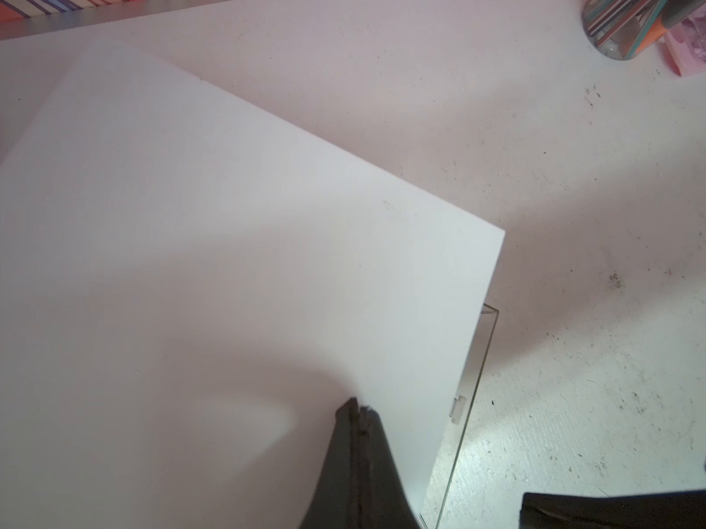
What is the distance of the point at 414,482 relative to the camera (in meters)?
0.100

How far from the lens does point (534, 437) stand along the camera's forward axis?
25.4cm

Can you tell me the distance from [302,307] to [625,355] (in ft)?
1.098

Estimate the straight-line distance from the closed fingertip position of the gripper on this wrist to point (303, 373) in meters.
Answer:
0.024

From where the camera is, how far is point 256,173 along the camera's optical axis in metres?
0.107

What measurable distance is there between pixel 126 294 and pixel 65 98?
67mm

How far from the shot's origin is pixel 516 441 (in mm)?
251

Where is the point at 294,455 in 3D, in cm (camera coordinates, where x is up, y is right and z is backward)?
(-5.7, -1.8, -9.5)

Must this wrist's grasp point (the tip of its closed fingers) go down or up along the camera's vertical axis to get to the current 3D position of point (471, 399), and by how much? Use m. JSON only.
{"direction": "down", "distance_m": 0.058}

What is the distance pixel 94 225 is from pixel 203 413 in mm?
67

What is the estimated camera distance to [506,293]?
268mm

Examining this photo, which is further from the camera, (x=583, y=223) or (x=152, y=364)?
(x=583, y=223)

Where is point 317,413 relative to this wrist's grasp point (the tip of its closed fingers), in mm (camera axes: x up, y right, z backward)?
(3, -13, -2)

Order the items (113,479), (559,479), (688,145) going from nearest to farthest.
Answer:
(113,479)
(559,479)
(688,145)

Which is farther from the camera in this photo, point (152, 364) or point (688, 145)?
point (688, 145)

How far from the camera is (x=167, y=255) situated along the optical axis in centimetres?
9.9

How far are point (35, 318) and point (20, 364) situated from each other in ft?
0.042

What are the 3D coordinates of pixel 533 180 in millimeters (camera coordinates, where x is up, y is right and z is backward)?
(79, 180, -290)

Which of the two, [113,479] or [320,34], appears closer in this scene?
[113,479]

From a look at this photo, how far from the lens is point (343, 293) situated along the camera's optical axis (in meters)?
0.104

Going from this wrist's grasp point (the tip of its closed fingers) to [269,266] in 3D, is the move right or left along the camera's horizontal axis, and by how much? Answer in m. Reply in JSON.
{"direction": "left", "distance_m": 0.031}

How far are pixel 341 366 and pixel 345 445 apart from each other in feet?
0.086

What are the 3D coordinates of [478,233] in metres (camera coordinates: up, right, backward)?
(0.011, 0.049, -0.114)

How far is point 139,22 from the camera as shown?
0.257 m

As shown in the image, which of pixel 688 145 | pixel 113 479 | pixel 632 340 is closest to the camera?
pixel 113 479

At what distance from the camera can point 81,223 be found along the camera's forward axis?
96 mm

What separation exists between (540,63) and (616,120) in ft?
0.346
